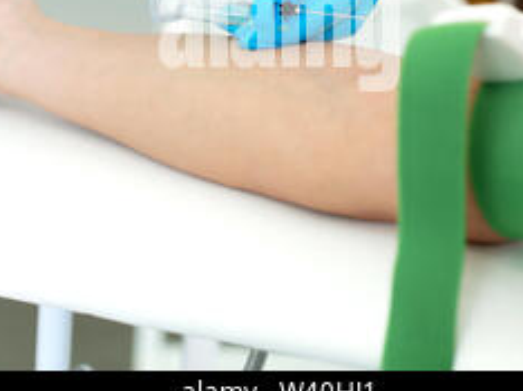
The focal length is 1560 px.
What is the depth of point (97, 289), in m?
0.699
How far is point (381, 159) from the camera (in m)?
0.786
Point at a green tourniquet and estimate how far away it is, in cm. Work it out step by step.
Pixel: (432, 197)
Edges: (419, 367), (441, 27)
Apparent size = sqrt((441 - 419)^2 + (367 - 27)^2) = 341 px
Real size ≈ 14.5 cm
Depth = focal length * real size / apparent size = 1560 * 14.5 / 341 = 66.3 cm
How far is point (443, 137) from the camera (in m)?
0.663
